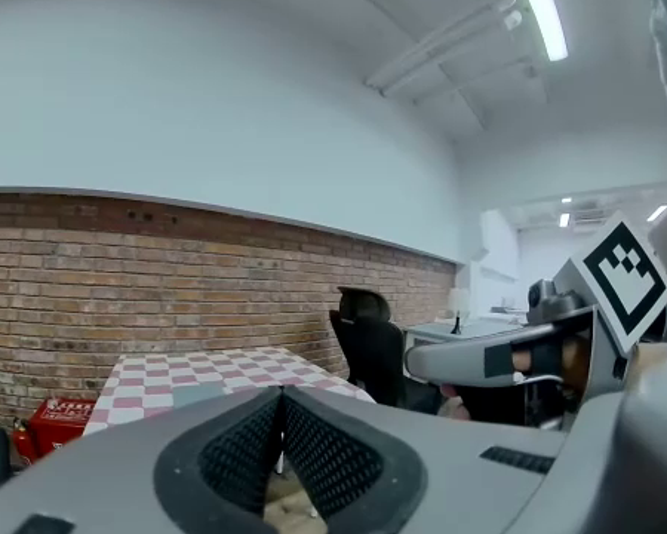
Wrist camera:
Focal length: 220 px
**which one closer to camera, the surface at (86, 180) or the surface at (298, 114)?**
surface at (86, 180)

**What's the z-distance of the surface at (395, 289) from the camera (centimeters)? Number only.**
192.1

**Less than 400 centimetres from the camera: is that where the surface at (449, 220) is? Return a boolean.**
True

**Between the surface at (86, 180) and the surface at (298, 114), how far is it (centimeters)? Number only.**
114.7

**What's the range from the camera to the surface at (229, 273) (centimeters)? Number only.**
100.2

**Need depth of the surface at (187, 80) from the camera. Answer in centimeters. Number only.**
76.0

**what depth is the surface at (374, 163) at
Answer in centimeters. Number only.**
162.1

